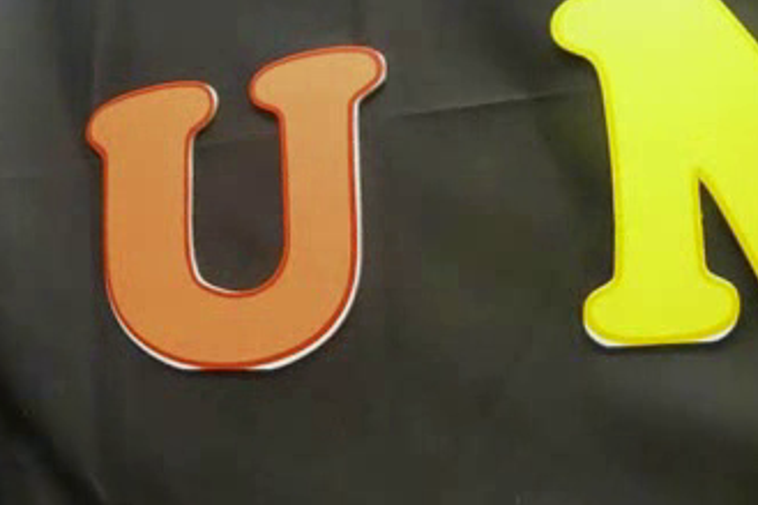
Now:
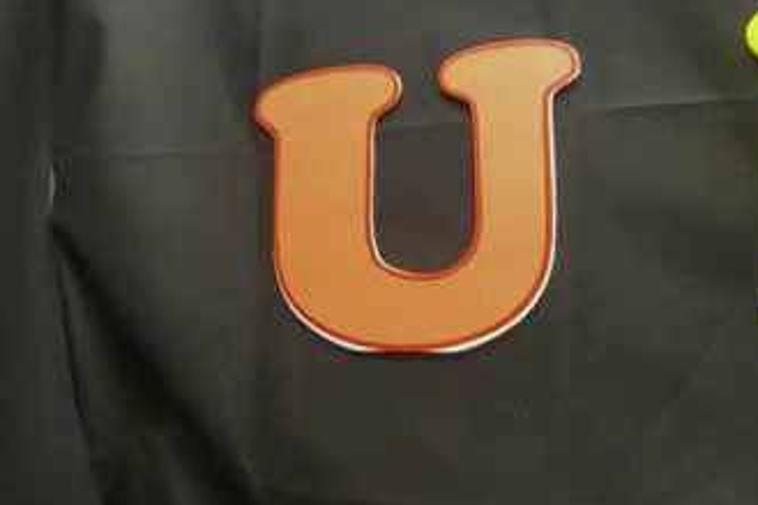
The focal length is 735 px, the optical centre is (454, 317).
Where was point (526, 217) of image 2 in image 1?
[333, 230]
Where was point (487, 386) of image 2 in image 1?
[306, 402]
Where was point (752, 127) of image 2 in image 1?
[562, 126]
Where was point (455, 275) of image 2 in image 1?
[268, 291]
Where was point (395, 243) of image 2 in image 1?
[213, 260]
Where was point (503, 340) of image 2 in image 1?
[317, 355]
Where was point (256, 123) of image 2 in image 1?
[88, 144]
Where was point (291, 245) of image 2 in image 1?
[120, 266]
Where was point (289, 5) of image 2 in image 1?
[120, 23]
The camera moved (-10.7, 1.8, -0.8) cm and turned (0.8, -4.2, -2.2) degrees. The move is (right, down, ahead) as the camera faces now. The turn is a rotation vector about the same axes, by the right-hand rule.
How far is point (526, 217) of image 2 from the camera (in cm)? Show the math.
Match in image 1: (333, 230)
Lens distortion: too large to triangulate
Depth ~ 56.6 cm
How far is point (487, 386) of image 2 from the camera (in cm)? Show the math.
Match in image 1: (306, 402)
Lens distortion: too large to triangulate
Depth ~ 57.9 cm
